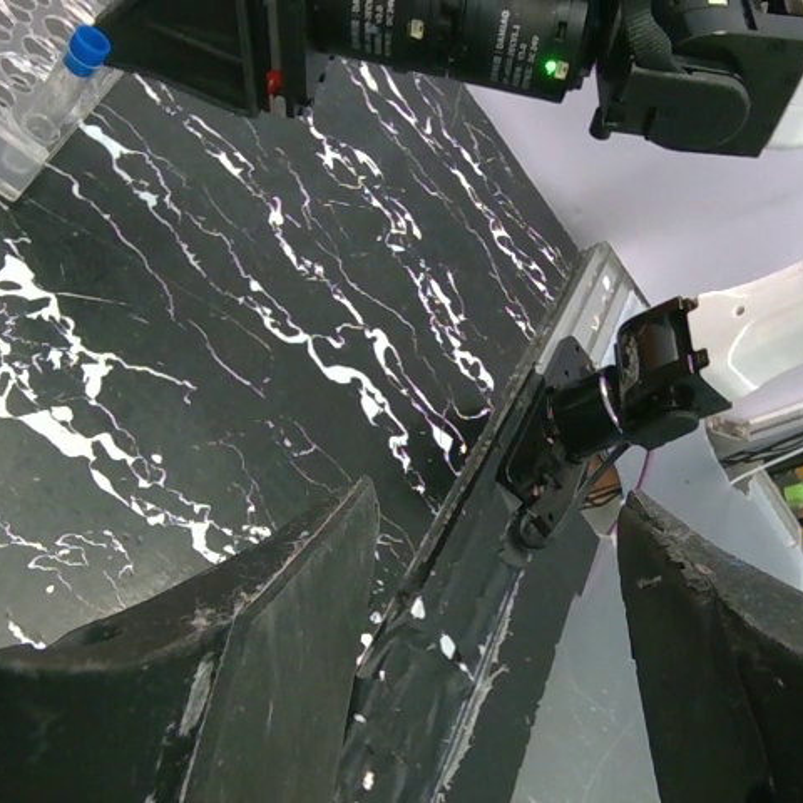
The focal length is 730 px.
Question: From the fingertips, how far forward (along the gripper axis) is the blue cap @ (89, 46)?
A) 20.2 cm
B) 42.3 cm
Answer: A)

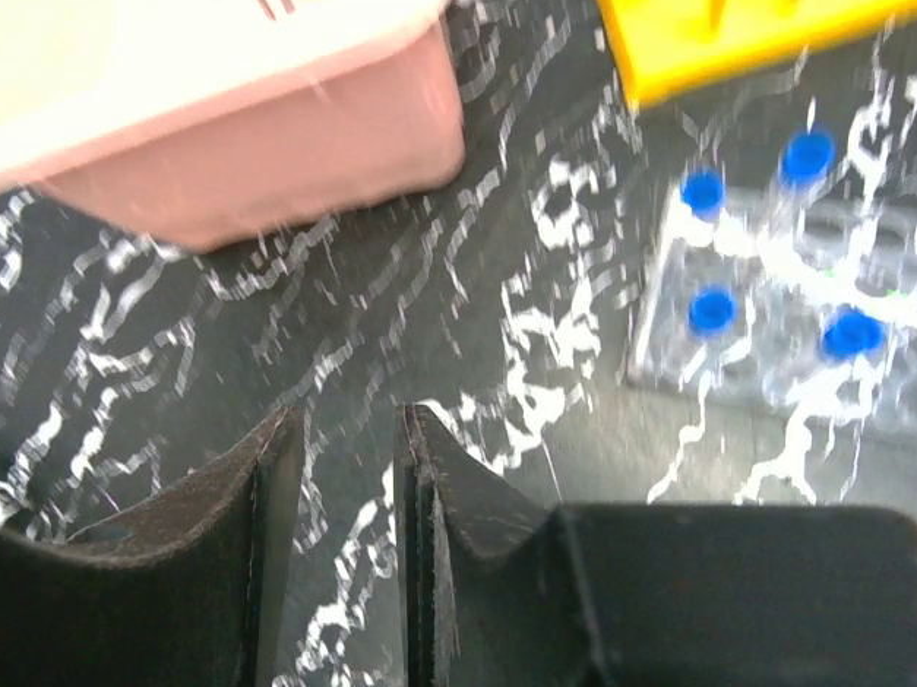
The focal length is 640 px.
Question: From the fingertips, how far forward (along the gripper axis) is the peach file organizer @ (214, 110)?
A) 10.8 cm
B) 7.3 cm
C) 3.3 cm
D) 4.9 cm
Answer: A)

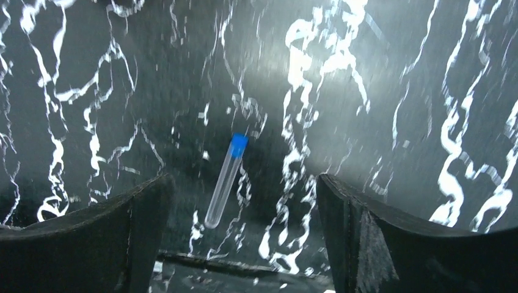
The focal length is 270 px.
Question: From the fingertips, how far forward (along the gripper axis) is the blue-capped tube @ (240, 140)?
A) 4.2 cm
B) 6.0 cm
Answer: B)

